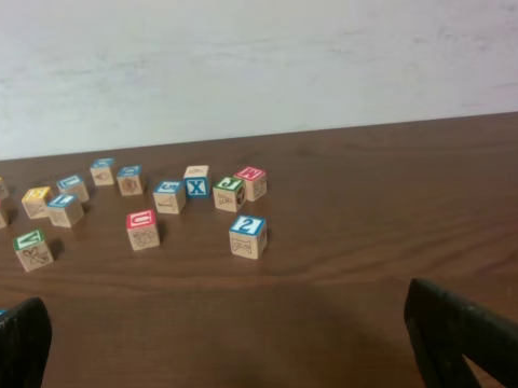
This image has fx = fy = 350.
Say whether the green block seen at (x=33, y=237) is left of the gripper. Yes
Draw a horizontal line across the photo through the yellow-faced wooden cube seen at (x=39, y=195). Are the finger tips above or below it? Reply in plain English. The finger tips appear below the yellow-faced wooden cube seen at (x=39, y=195) in the photo.
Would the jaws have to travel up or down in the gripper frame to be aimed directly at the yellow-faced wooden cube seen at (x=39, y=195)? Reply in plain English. To aim directly at the yellow-faced wooden cube seen at (x=39, y=195), the end effector must shift, in its own frame, down.
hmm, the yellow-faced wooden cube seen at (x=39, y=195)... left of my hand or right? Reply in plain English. In the photo, the yellow-faced wooden cube seen at (x=39, y=195) is found to the left of the gripper.
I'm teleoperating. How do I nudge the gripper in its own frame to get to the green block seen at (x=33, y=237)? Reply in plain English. In the gripper's frame, the offset from the fingertips to the green block seen at (x=33, y=237) is 0.199 meters to the left, 0.129 meters down and 0.248 meters forward.
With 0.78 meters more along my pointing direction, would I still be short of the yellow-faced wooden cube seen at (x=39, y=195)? No
